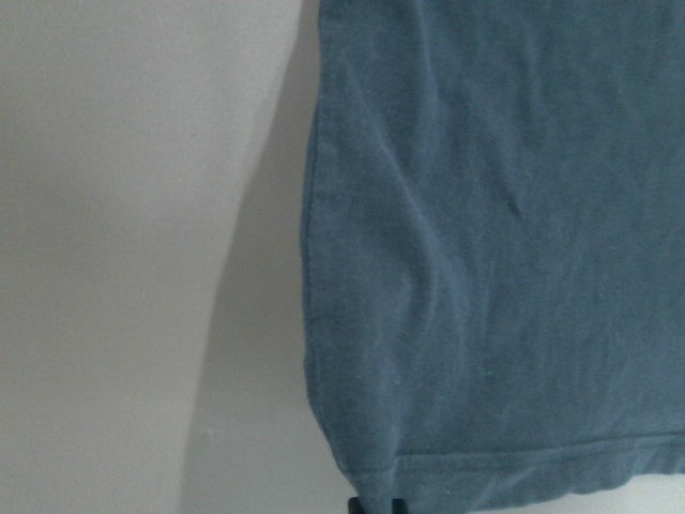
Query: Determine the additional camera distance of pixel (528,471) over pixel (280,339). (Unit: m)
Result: The gap is 0.034 m.
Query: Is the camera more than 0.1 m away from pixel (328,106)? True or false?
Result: True.
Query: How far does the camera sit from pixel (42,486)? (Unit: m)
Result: It's roughly 0.170 m from the lens.
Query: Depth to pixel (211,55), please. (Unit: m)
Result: Approximately 0.160 m.
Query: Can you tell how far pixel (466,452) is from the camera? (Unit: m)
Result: Looks like 0.207 m.
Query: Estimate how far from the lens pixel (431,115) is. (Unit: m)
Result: Pixel (431,115) sits about 0.179 m away.
